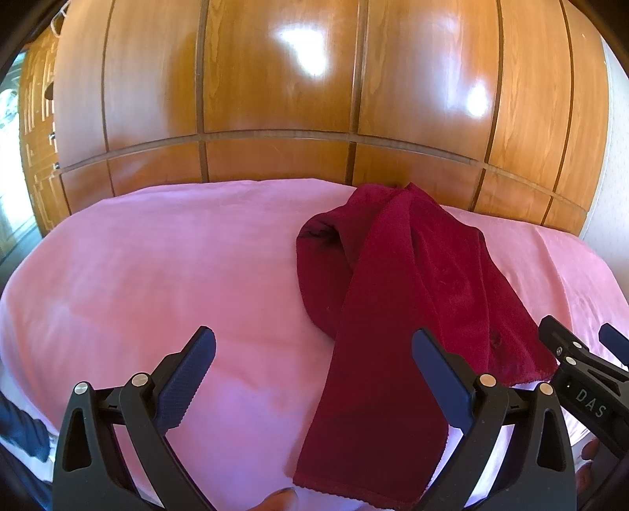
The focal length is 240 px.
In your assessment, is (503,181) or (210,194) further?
(503,181)

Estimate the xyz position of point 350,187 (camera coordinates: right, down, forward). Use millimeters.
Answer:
(82, -174, 516)

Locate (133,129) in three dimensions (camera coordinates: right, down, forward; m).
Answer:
(-0.494, -0.378, 0.453)

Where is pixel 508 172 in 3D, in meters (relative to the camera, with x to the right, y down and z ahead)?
(0.585, -0.280, 0.514)

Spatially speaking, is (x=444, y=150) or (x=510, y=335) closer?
(x=510, y=335)

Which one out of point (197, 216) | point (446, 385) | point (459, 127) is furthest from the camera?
point (459, 127)

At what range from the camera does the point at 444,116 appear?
45.5 centimetres

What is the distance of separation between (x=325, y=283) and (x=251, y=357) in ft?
0.364

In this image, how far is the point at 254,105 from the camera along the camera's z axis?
18.20 inches

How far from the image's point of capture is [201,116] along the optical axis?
0.464 meters

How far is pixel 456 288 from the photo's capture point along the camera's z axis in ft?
0.810

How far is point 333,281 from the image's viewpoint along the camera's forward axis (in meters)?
0.265

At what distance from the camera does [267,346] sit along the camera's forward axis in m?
0.210

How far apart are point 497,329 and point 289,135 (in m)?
0.547

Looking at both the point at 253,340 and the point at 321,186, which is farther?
the point at 321,186

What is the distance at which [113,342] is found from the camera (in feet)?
0.583

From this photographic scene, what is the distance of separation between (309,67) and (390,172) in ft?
1.066

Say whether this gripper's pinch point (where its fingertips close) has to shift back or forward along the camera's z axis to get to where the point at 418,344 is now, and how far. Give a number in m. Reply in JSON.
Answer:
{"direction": "back", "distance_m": 0.032}

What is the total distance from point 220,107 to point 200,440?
615mm

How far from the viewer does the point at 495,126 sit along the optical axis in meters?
0.441

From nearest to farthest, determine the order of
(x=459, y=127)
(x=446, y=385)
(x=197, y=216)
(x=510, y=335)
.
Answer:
(x=446, y=385) < (x=510, y=335) < (x=197, y=216) < (x=459, y=127)

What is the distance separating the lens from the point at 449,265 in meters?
0.277

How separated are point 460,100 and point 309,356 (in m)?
0.654

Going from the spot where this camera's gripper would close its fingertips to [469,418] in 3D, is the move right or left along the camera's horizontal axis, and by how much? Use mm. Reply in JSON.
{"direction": "right", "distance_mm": 50}

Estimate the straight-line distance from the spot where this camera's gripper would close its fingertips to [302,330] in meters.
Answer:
0.101

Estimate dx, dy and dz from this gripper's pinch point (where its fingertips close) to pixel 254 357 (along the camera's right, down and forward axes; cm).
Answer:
(-5.1, 4.5, 6.9)

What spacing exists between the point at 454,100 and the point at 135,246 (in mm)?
737
